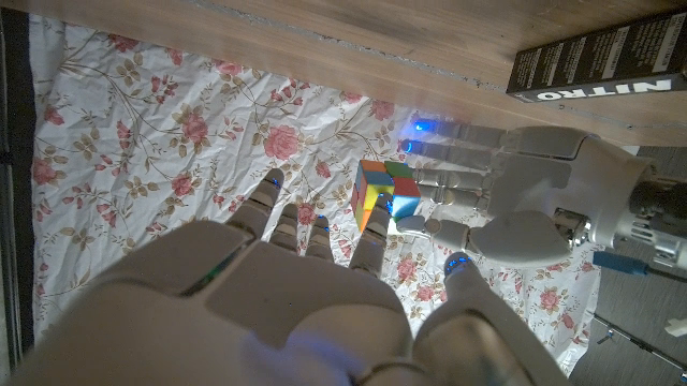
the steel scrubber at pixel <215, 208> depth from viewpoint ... can't see any steel scrubber
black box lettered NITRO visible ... true
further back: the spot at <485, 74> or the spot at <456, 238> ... the spot at <485, 74>
